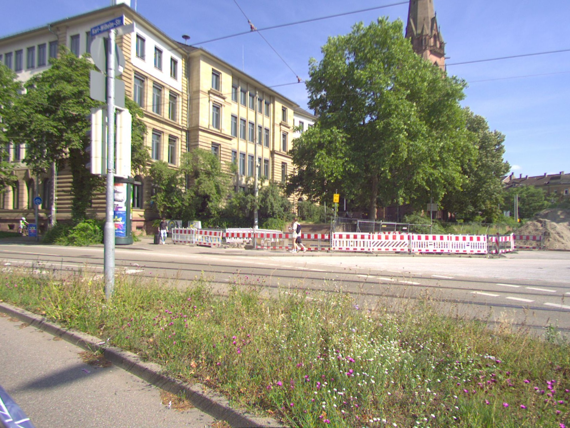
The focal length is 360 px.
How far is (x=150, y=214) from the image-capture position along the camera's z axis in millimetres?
33459

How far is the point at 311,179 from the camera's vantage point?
32892mm

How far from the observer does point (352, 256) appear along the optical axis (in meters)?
18.4

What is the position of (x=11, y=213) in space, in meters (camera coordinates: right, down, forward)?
(-27.55, -0.07, 35.01)

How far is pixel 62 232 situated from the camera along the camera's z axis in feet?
77.8

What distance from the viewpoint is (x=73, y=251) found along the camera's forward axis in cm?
1841

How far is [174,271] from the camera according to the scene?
10652mm

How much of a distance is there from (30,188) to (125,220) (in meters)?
18.8

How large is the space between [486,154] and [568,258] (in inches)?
1009

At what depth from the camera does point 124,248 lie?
21520 mm

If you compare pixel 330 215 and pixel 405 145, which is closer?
pixel 405 145

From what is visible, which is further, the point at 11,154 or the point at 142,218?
the point at 11,154

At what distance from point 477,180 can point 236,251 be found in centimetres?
3169

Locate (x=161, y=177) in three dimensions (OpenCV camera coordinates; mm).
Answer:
(-11035, -3195, 31405)

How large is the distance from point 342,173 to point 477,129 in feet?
70.3

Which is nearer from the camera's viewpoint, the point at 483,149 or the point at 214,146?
the point at 214,146

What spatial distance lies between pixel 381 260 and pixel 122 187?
1688cm

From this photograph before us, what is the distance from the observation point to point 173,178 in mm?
31706

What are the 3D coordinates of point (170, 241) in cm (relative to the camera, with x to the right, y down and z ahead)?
(-897, 213, 2753)

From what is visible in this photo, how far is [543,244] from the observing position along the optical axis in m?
24.4

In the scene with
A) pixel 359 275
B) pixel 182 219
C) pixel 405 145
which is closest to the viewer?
pixel 359 275

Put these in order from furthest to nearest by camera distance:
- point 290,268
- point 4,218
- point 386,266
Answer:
point 4,218 > point 386,266 > point 290,268

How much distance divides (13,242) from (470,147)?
1525 inches
